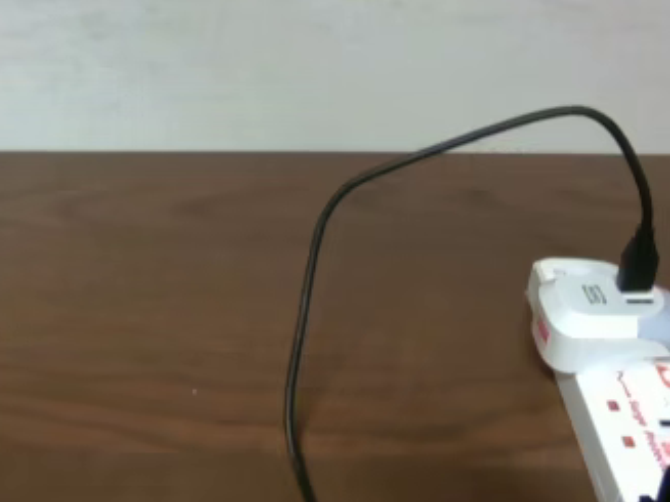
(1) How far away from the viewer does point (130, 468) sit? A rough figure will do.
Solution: 32 cm
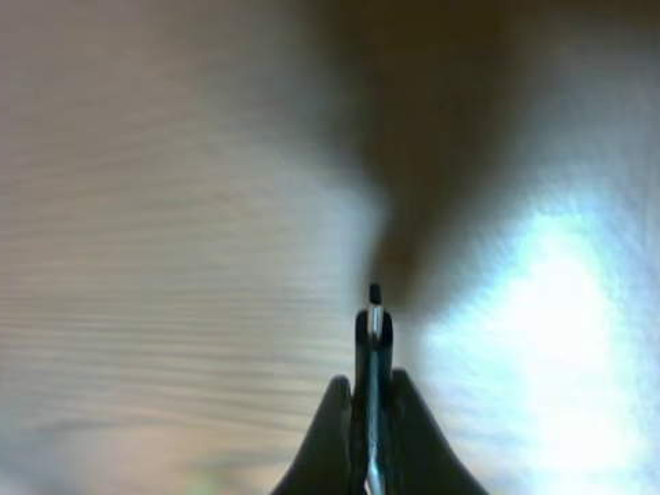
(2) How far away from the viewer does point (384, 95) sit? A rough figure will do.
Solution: 7 cm
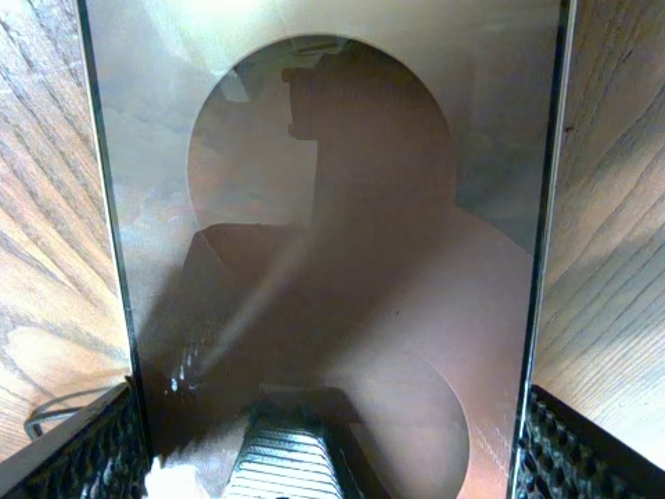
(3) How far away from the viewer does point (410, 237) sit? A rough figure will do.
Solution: 8 cm
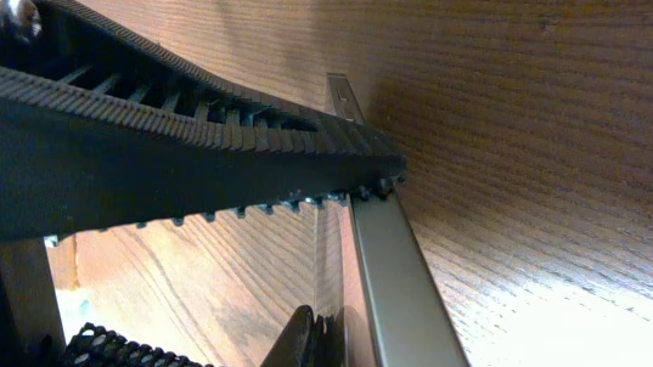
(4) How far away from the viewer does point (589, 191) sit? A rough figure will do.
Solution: 11 cm
